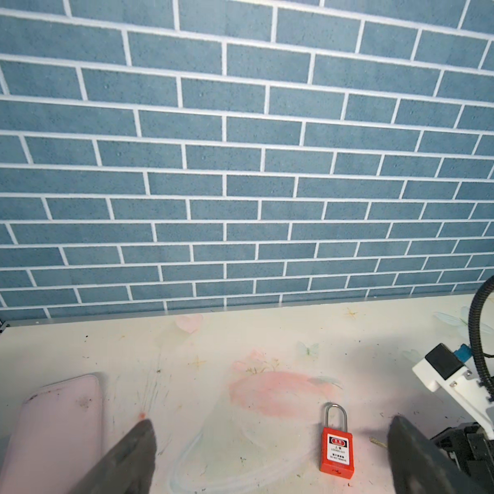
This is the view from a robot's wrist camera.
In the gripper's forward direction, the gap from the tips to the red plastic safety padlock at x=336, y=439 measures 6.7 in.
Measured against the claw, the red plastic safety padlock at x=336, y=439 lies right.
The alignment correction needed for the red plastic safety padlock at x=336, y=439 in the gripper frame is 3.6 in right and 10.3 in down.
